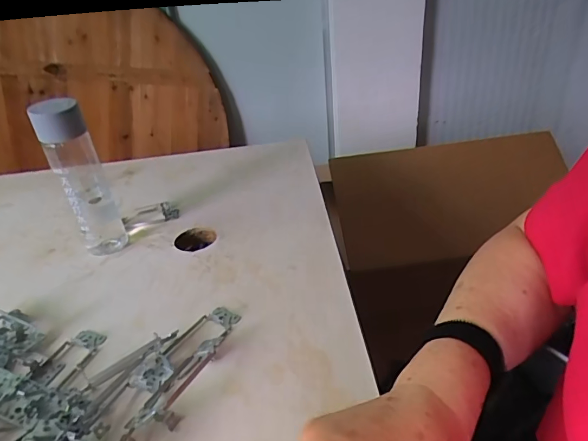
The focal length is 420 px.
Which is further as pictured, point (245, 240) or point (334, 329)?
point (245, 240)

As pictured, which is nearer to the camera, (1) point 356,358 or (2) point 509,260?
(2) point 509,260

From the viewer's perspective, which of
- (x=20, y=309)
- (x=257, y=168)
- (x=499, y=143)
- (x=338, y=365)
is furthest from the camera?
(x=499, y=143)

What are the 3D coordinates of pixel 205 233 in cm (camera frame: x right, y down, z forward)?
(-12.9, 1.8, 60.5)

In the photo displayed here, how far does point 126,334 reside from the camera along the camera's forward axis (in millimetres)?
437

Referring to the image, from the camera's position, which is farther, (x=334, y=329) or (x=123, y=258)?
(x=123, y=258)

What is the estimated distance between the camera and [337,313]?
44.1 cm

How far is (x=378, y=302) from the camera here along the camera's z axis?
1.021 metres

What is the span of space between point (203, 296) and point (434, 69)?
127.7 centimetres

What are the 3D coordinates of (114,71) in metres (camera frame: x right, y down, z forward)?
(-0.586, -0.486, 1.361)

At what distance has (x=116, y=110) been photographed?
4.535 feet

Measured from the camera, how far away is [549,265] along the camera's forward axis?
324 mm

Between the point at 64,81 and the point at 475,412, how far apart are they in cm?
146.0

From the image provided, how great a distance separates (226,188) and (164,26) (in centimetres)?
90.7

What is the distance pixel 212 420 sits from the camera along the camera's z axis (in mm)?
350

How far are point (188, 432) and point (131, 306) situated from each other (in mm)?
189

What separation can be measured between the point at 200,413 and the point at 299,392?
88 mm

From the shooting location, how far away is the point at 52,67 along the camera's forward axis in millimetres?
1237

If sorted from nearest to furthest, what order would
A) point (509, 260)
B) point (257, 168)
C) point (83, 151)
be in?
point (509, 260) → point (83, 151) → point (257, 168)

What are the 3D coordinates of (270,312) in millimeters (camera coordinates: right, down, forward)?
(-25, 99, 449)

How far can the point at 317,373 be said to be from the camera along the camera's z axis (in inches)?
15.11

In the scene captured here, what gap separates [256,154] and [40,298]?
42.7 cm

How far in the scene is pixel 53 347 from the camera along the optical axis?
44.1 cm
